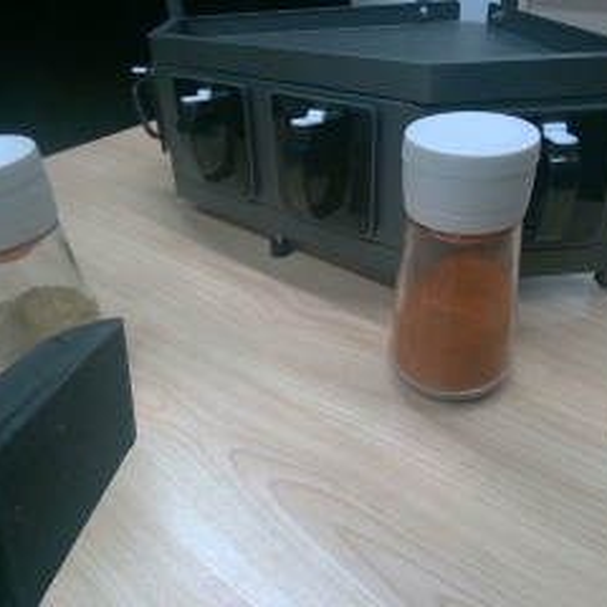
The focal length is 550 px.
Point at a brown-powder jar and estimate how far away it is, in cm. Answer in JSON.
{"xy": [469, 147], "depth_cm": 22.7}
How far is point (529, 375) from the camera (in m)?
0.31
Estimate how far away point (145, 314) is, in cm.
38.4
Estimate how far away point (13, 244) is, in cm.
25.5
